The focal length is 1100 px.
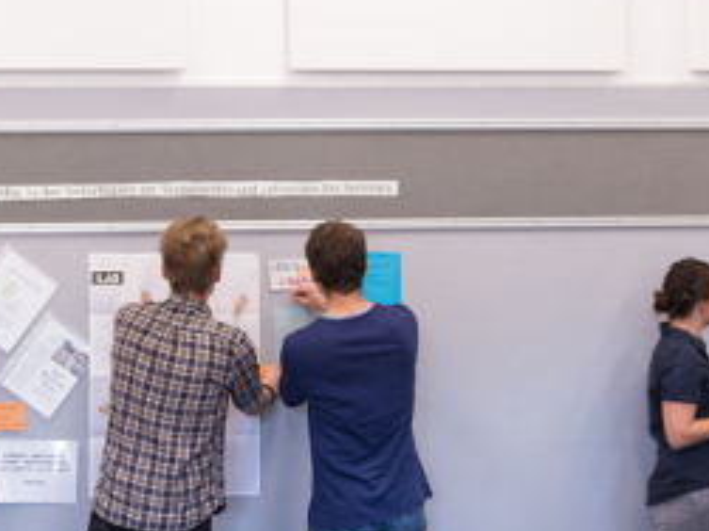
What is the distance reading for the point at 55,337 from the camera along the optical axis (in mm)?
3436

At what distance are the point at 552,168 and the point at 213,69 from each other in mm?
1181

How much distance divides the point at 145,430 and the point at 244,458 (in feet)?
1.96

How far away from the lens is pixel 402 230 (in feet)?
12.1

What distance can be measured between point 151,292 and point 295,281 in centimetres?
47

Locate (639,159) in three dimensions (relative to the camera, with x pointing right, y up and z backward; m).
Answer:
(0.94, 0.35, -3.87)

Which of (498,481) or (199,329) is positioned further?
(498,481)

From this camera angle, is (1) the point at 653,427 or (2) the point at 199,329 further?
(1) the point at 653,427

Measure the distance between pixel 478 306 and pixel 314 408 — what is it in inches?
31.8

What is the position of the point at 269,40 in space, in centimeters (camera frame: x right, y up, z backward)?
(-29, 74, -365)

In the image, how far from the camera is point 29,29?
343cm

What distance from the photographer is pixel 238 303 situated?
11.6 feet

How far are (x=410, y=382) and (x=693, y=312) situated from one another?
101 cm

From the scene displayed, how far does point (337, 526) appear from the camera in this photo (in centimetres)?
315

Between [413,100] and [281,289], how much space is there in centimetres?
78

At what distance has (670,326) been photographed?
11.9 ft

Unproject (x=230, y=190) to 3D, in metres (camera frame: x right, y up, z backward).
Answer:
(-0.41, 0.24, -3.57)

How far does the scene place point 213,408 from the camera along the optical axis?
3095mm

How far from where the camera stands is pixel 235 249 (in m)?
3.56

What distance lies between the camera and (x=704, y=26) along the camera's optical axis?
12.9ft
